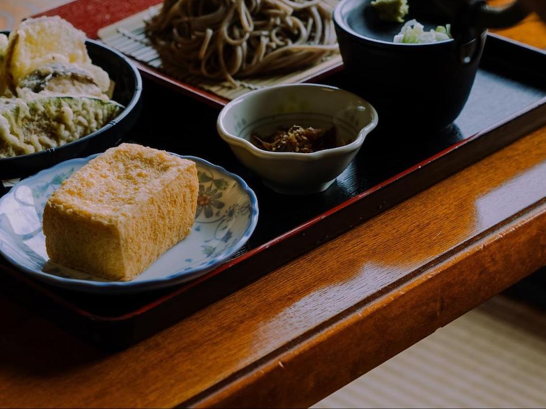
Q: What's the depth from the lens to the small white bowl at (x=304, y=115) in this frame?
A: 85.1 cm
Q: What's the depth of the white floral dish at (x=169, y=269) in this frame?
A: 74.9 cm
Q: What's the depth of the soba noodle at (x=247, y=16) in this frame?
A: 98.6 cm
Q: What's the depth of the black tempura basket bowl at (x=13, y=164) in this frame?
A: 79.3 cm
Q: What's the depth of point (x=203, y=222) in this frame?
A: 78.4 cm
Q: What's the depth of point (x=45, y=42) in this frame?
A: 87.6 cm
